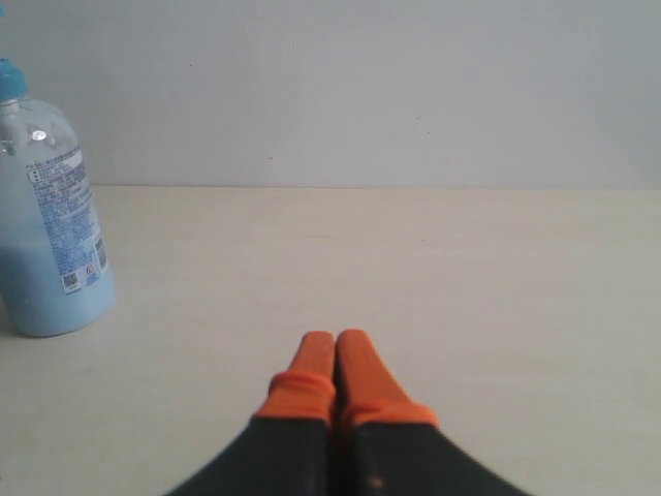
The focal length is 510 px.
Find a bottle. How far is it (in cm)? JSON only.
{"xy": [56, 276], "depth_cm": 41.1}
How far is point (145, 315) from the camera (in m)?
0.46
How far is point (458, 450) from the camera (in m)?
0.07
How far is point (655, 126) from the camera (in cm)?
63.5
